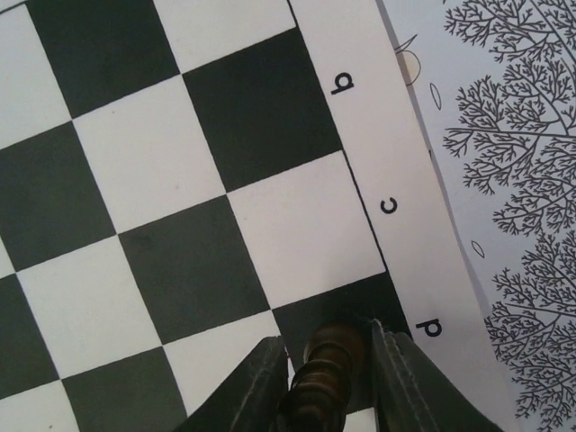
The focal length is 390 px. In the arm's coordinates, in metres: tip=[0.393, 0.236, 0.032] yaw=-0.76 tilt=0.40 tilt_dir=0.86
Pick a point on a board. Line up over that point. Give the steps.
Board: at (197, 211)
Where the gripper would land: (337, 356)
Offset right in the picture ≈ -0.042 m
Offset up in the picture ≈ 0.037 m
Picture right, in the arm's axes = (cos(yaw), sin(yaw)) = (cos(-0.76), sin(-0.76)) = (0.725, -0.689)
Picture up, in the arm's axes = (-sin(yaw), cos(yaw)) = (0.689, 0.725)
Move = offset right × picture right + offset up × picture up = -0.042 × (0.725, -0.689) + 0.037 × (0.689, 0.725) = (-0.005, 0.056) m
Target = tip + move = (0.393, 0.236) + (-0.005, 0.056) = (0.388, 0.292) m
Length of the move = √((-0.005)² + 0.056²) = 0.056 m
Lined up already (within 0.02 m)? 0.056 ≥ 0.02, so no
